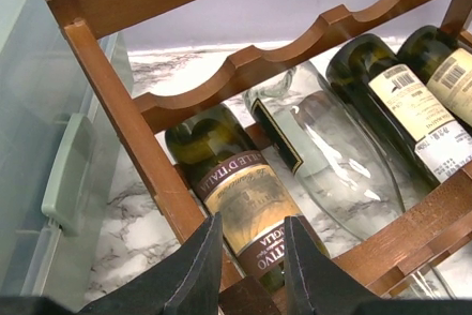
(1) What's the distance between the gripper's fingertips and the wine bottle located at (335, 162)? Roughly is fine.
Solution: 25 cm
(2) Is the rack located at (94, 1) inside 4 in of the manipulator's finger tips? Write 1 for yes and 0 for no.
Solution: 0
